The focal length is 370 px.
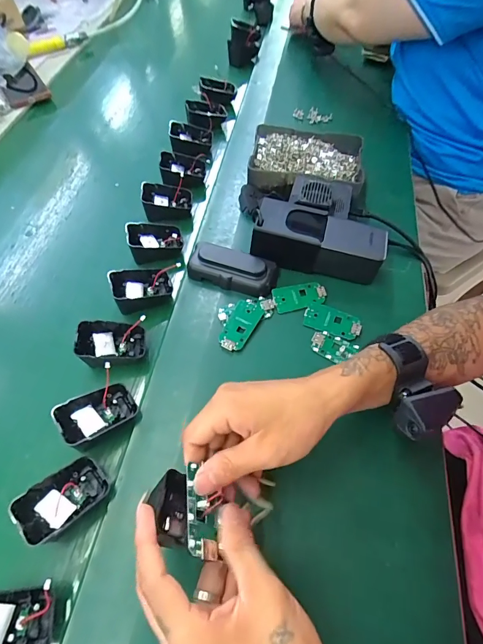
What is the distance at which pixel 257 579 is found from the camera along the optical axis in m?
0.228

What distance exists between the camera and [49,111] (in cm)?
71.9

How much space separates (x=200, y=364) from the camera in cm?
39.2

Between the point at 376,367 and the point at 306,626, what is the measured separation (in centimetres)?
18.2

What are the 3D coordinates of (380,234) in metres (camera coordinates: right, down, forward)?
(0.165, -0.103, 0.432)

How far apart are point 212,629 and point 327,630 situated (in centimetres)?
12.9

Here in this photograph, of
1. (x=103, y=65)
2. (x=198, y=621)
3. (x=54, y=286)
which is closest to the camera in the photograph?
(x=198, y=621)

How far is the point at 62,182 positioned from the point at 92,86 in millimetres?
426

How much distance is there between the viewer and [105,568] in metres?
0.292

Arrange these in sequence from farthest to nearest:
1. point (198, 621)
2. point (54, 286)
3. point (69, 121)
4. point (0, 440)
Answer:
1. point (69, 121)
2. point (54, 286)
3. point (0, 440)
4. point (198, 621)

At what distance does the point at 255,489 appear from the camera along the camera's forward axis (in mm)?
293

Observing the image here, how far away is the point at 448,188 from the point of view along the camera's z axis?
0.660 meters

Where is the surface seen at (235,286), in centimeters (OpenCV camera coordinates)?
(-0.8, -4.3, 43.8)

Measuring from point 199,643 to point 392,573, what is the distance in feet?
0.593

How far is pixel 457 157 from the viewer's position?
635mm

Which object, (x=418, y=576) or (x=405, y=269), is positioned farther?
(x=405, y=269)

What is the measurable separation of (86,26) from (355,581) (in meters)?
1.243

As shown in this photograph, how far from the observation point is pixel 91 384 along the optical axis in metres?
0.388

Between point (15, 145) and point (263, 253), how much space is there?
543mm

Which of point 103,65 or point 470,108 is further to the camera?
point 103,65

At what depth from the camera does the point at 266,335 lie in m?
0.411

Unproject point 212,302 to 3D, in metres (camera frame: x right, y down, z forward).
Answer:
(-0.034, -0.024, 0.435)
